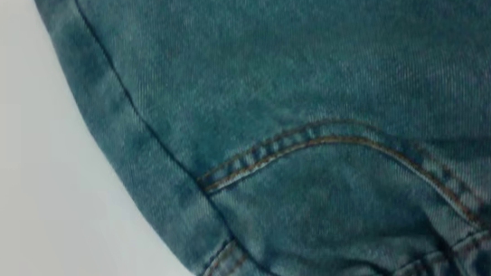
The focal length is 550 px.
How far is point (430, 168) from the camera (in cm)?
27.7
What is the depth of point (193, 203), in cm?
28.6
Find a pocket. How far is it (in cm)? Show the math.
Pixel: (335, 202)
Edges: (245, 248), (428, 157)
Size in pixels = sqrt((428 - 245)^2 + (248 - 157)^2) = 204 px
Actual size: about 10.4 cm
Depth = focal length * actual size / size in pixels = 550 * 10.4 / 204 = 28.0 cm
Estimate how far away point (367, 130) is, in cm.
28.3
